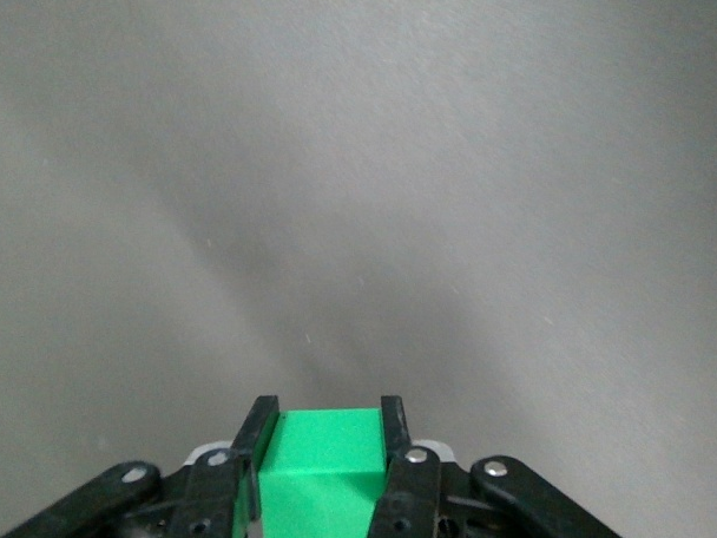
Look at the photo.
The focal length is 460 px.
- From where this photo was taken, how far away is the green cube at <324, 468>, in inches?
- 5.0in
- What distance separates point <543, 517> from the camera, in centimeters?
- 9.2cm
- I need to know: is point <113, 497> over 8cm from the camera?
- Yep
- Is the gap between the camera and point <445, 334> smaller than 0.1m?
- Nope
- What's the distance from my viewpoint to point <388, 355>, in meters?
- 0.264m
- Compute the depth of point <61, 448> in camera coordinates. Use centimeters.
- 30.3cm
